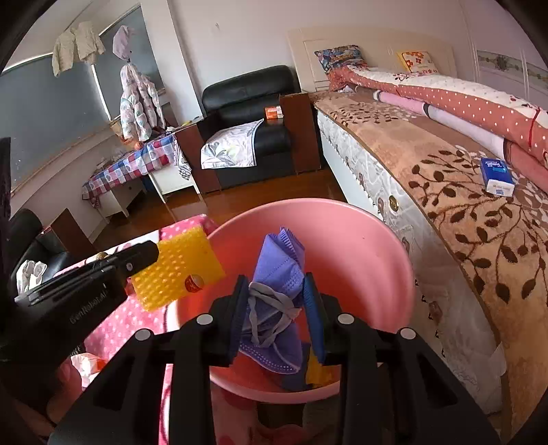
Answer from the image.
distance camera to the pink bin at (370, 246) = 22.1 centimetres
